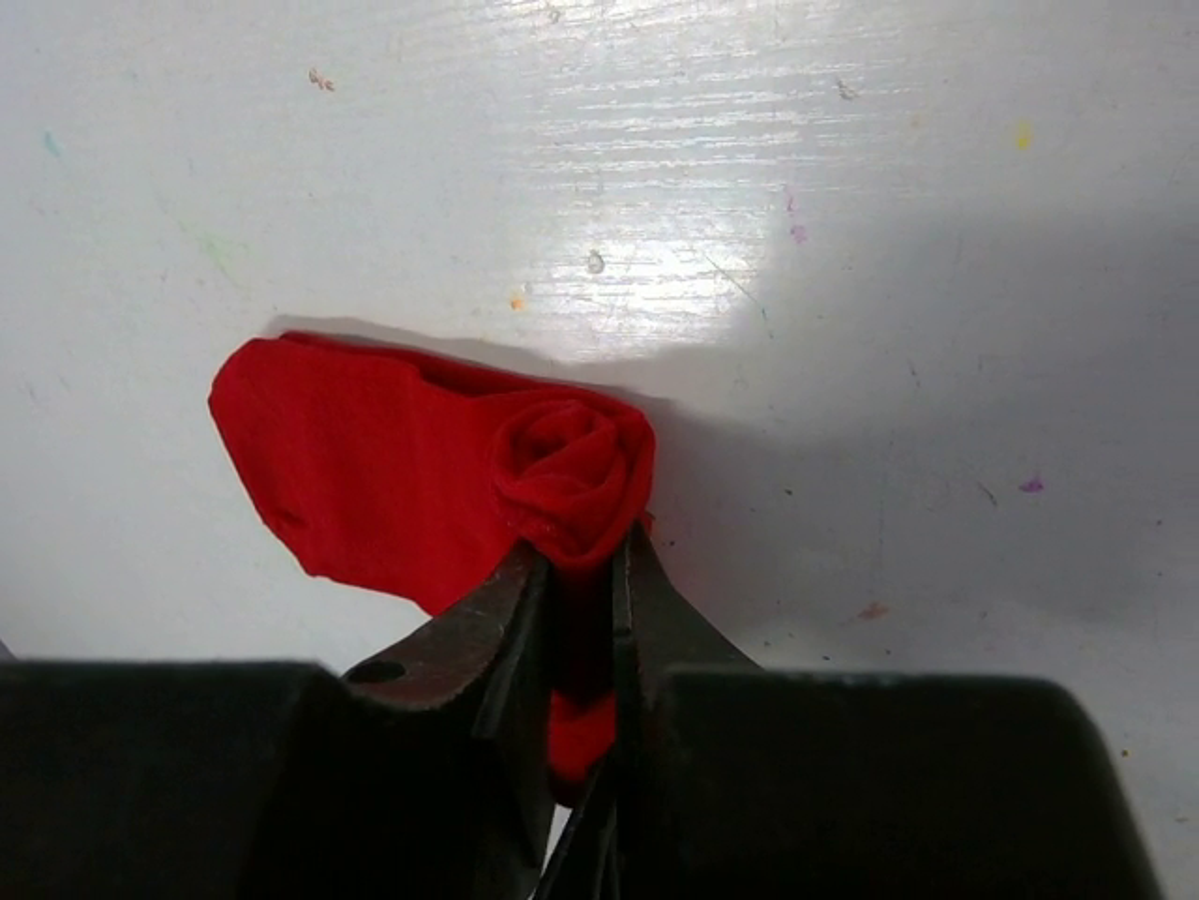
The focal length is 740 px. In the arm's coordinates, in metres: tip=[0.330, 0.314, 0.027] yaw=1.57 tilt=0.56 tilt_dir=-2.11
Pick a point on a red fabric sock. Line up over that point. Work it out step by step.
Red fabric sock: at (398, 467)
Where the gripper would land: (623, 496)
Error right in the image ≈ -0.056 m
Error up in the image ≈ -0.005 m, ignoring height (the point only appears above the landing spot because of the viewpoint)
Image right, in the arm's axes = (cos(yaw), sin(yaw)) = (cos(1.57), sin(1.57)) = (0.001, 1.000)
Image up, in the arm's axes = (-sin(yaw), cos(yaw)) = (-1.000, 0.001)
Move = error right × image right + error up × image up = -0.056 × (0.001, 1.000) + (-0.005) × (-1.000, 0.001) = (0.005, -0.056) m
Goal = tip + move = (0.330, 0.314) + (0.005, -0.056) = (0.335, 0.258) m
Distance to move = √(0.005² + (-0.056)²) = 0.056 m
Lined up before the move (within 0.02 m)? 0.056 ≥ 0.02, so no
